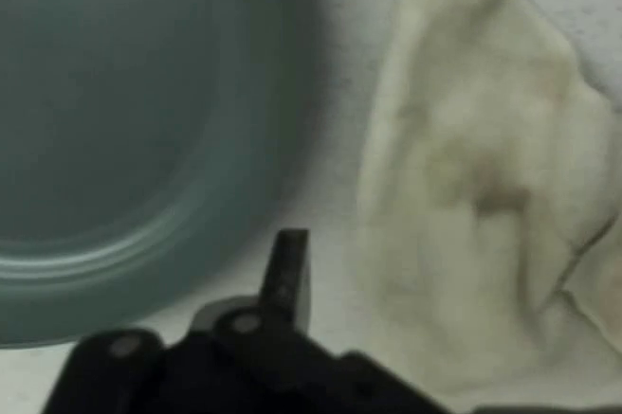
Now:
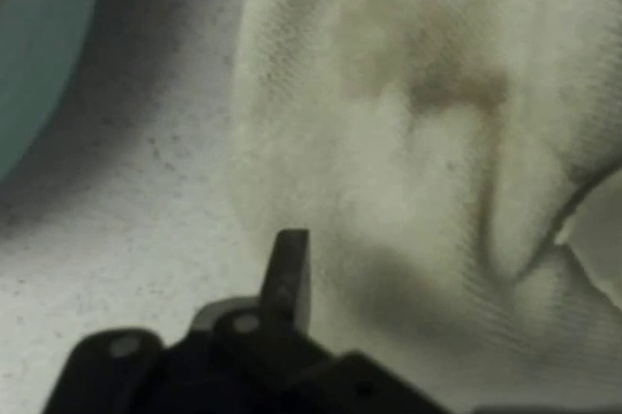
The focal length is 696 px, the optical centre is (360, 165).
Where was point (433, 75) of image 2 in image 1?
[487, 193]
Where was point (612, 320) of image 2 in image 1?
[595, 330]
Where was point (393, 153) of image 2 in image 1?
[466, 243]
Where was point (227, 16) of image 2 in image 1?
[339, 152]
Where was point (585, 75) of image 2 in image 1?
[581, 195]
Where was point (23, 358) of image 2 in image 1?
hidden
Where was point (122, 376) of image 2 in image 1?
on the gripper
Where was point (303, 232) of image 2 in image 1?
on the gripper
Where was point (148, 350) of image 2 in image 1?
on the gripper
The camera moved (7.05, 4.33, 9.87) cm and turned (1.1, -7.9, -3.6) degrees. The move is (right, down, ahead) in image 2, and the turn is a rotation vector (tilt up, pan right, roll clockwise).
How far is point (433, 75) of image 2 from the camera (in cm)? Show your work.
Same point in image 1: (487, 193)
Lens distortion: small
Without the rotation = (487, 193) rotated by (-1.1, 7.9, 3.6) degrees = (587, 219)
Parallax in x = 587 - 433 = 154 px
Pixels from centre = 587 - 360 = 227 px
Depth = (focal length * move right - pixels from centre * move ahead) / parallax = (696 * 7.05 - 227 * 9.87) / 154 = (4906.8 - 2240.49) / 154 = 2666.31 / 154 = 17.3 cm
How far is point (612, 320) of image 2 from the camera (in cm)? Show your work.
Same point in image 1: (595, 330)
Lens distortion: small
Without the rotation = (595, 330) rotated by (-1.1, 7.9, 3.6) degrees = (697, 373)
Parallax in x = 697 - 612 = 85 px
Pixels from centre = 697 - 360 = 337 px
Depth = (focal length * move right - pixels from centre * move ahead) / parallax = (696 * 7.05 - 337 * 9.87) / 85 = (4906.8 - 3326.19) / 85 = 1580.61 / 85 = 18.6 cm
